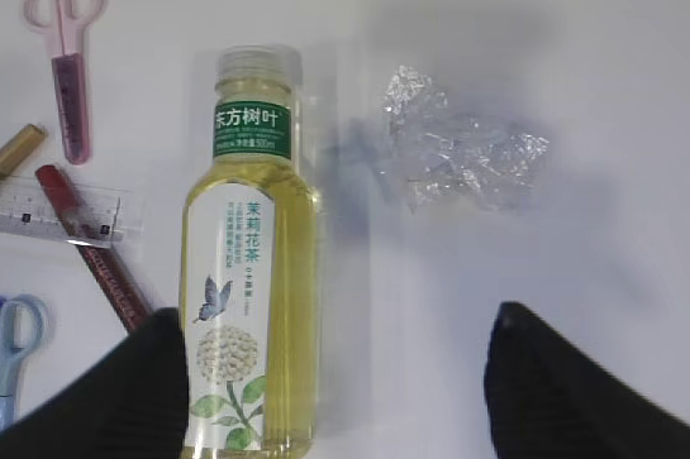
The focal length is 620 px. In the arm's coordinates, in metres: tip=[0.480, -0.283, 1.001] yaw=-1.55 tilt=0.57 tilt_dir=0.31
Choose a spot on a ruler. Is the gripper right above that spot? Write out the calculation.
Ruler: pixel (17, 209)
Going straight down, the gripper lands at: (398, 285)
Offset right in the image: about -0.228 m
Offset up in the image: about 0.047 m
Image right, in the arm's axes = (cos(yaw), sin(yaw)) = (cos(-1.55), sin(-1.55)) = (0.021, -1.000)
Image up, in the arm's axes = (-sin(yaw), cos(yaw)) = (1.000, 0.021)
Move = offset right * image right + offset up * image up = -0.228 * (0.021, -1.000) + 0.047 * (1.000, 0.021) = (0.042, 0.229) m
Target = tip + move = (0.480, -0.283) + (0.042, 0.229) = (0.522, -0.054) m
Distance to move = sqrt(0.042^2 + 0.229^2) = 0.233 m
Lined up (within 0.02 m)? 0.233 >= 0.02, so no
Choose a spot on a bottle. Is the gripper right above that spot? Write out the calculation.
Bottle: pixel (248, 304)
Going straight down, the gripper lands at: (398, 285)
Offset right in the image: about -0.064 m
Offset up in the image: about -0.006 m
Image right, in the arm's axes = (cos(yaw), sin(yaw)) = (cos(-1.55), sin(-1.55)) = (0.021, -1.000)
Image up, in the arm's axes = (-sin(yaw), cos(yaw)) = (1.000, 0.021)
Move = offset right * image right + offset up * image up = -0.064 * (0.021, -1.000) + (-0.006) * (1.000, 0.021) = (-0.007, 0.064) m
Target = tip + move = (0.480, -0.283) + (-0.007, 0.064) = (0.473, -0.219) m
Distance to move = sqrt((-0.007)^2 + 0.064^2) = 0.064 m
Lined up (within 0.02 m)? 0.064 >= 0.02, so no
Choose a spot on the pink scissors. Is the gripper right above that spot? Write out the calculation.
Pink scissors: pixel (65, 29)
Going straight down, the gripper lands at: (398, 285)
Offset right in the image: about -0.209 m
Offset up in the image: about 0.161 m
Image right, in the arm's axes = (cos(yaw), sin(yaw)) = (cos(-1.55), sin(-1.55)) = (0.021, -1.000)
Image up, in the arm's axes = (-sin(yaw), cos(yaw)) = (1.000, 0.021)
Move = offset right * image right + offset up * image up = -0.209 * (0.021, -1.000) + 0.161 * (1.000, 0.021) = (0.157, 0.212) m
Target = tip + move = (0.480, -0.283) + (0.157, 0.212) = (0.637, -0.071) m
Distance to move = sqrt(0.157^2 + 0.212^2) = 0.264 m
Lined up (within 0.02 m)? 0.264 >= 0.02, so no
